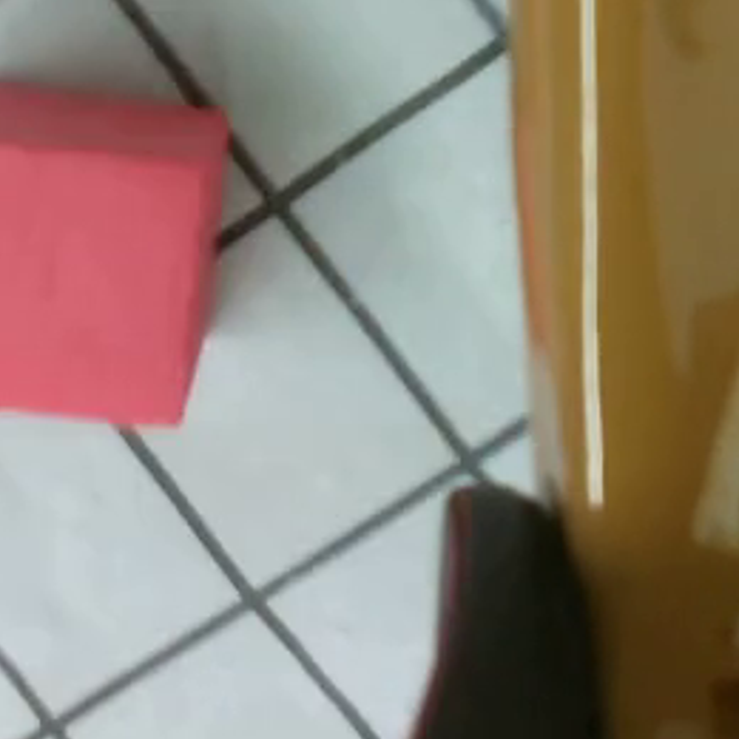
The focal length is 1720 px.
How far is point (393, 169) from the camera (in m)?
0.25
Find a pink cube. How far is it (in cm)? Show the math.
Location: (63, 211)
Edge pixels: (38, 411), (73, 94)
Apparent size = √((73 − 38)² + (411 − 94)²) = 319 px
Real size ≈ 4.5 cm
Distance = focal length × real size ÷ apparent size = 1720 × 4.5 ÷ 319 = 24.3 cm
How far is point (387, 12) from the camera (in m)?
0.25
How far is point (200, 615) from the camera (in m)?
0.27
